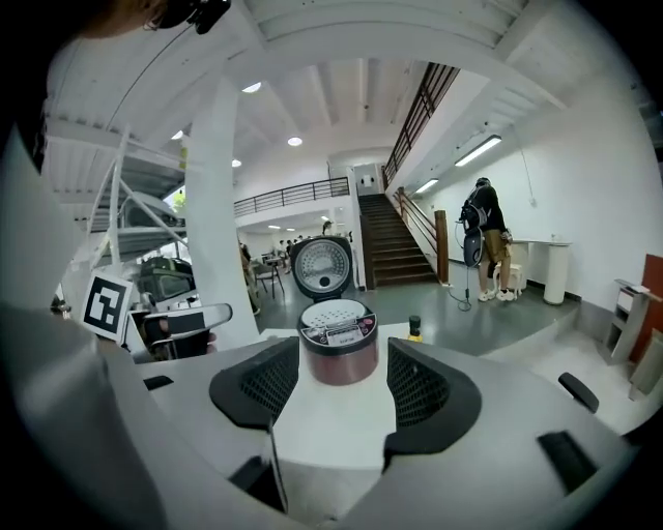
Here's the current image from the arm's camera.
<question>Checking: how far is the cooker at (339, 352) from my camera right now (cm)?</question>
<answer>34.4 cm</answer>
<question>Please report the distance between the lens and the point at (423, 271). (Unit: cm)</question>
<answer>285.4 cm</answer>
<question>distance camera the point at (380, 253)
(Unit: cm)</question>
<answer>336.7 cm</answer>
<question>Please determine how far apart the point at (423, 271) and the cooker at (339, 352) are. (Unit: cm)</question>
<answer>299.9 cm</answer>
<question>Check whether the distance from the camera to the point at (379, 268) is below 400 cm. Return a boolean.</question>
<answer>true</answer>
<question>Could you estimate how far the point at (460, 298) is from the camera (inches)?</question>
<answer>72.9 in</answer>
